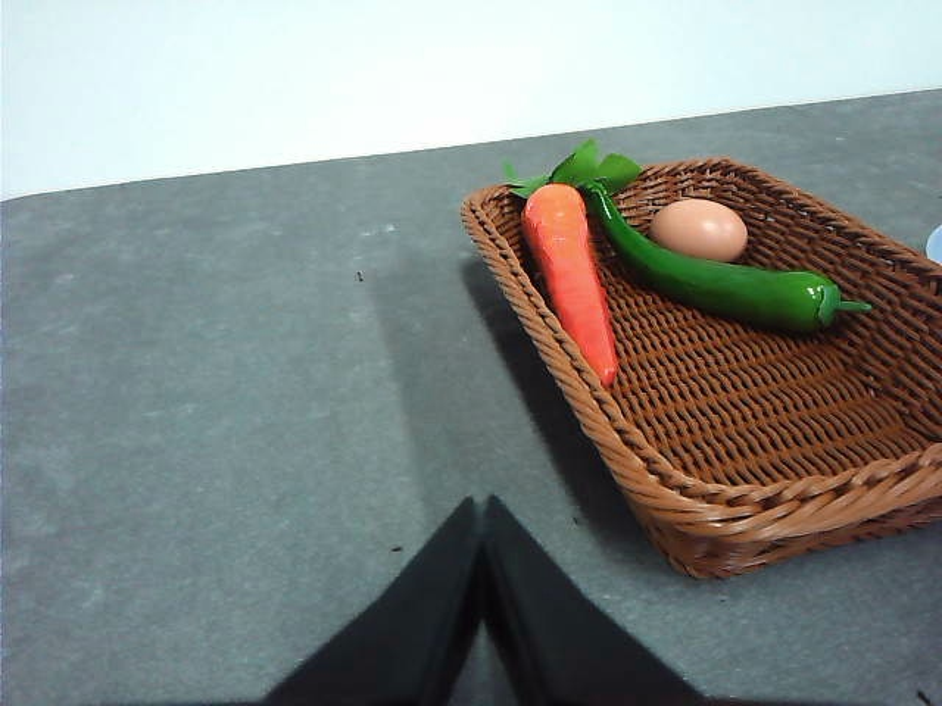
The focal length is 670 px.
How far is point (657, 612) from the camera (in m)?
0.241
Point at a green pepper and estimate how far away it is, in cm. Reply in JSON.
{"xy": [797, 302], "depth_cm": 33.6}
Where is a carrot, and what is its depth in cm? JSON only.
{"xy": [554, 212], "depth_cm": 37.9}
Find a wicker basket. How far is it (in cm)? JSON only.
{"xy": [757, 447], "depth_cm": 29.3}
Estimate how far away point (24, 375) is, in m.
0.390
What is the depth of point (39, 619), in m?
0.251
